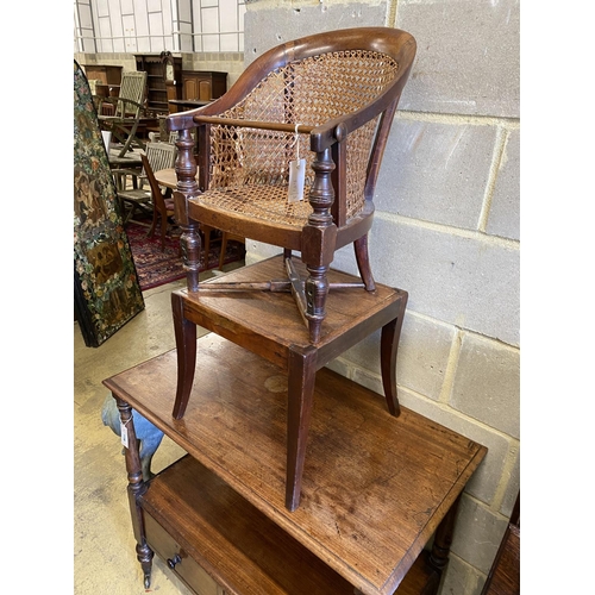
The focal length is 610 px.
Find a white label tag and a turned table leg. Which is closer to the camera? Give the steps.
White label tag: at (296, 180), depth ≈ 95.4 cm
Turned table leg: at (136, 488), depth ≈ 132.2 cm
Compare the depths: 95.4 < 132.2
Answer: white label tag
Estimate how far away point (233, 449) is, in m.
1.097
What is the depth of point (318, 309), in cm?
93.4
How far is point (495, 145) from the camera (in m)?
1.022
